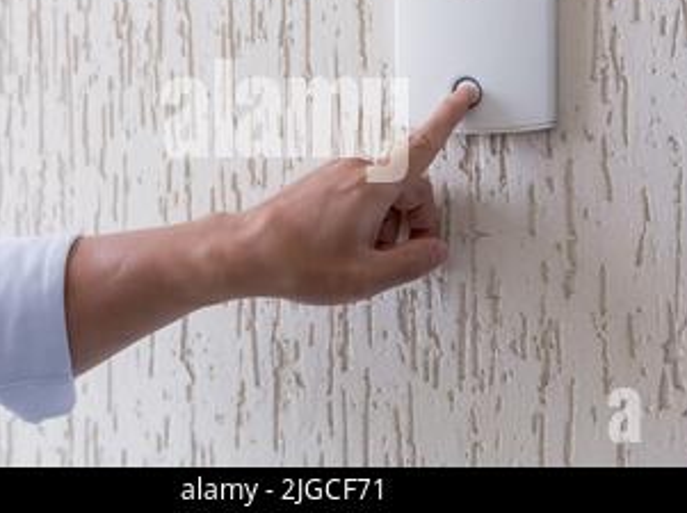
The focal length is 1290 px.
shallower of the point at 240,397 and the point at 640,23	the point at 640,23
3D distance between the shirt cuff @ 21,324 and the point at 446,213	11 in
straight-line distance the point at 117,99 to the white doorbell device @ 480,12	11 in
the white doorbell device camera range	30 in
